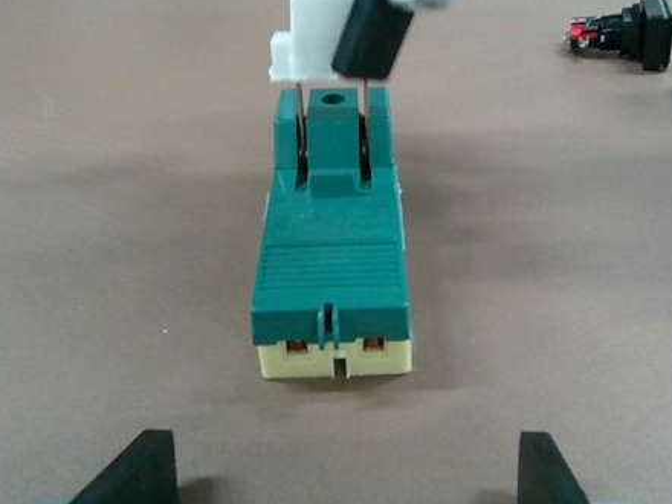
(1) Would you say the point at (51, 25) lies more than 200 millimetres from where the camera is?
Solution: yes
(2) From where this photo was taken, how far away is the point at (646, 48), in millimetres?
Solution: 342
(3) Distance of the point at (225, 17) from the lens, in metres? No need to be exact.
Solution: 0.44
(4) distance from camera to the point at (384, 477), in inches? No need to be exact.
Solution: 6
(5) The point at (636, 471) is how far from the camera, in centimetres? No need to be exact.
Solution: 15
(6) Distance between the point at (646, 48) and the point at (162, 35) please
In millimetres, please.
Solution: 316
